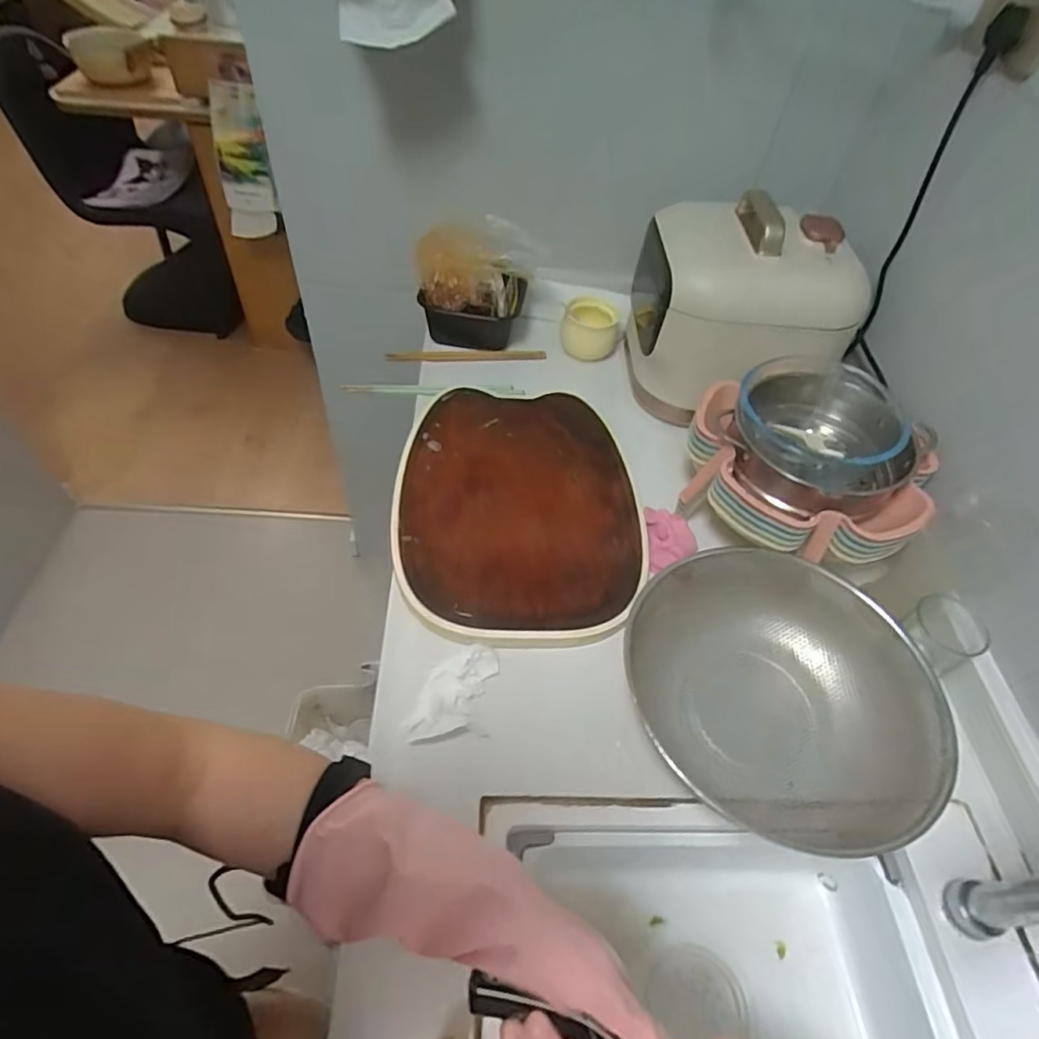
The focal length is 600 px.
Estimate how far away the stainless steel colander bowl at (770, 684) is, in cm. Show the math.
Edge pixels: (633, 698), (948, 700)
Actual span ≈ 31.0 cm
Span in the image = √((948 − 633)² + (700 − 698)²) = 315 px
Depth = focal length × actual span / span in the image = 600 × 31.0 / 315 = 59.0 cm
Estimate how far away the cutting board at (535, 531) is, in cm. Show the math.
Edge pixels: (390, 515), (644, 517)
Actual span ≈ 30.1 cm
Span in the image = √((644 − 390)² + (517 − 515)²) = 254 px
Depth = focal length × actual span / span in the image = 600 × 30.1 / 254 = 71.1 cm
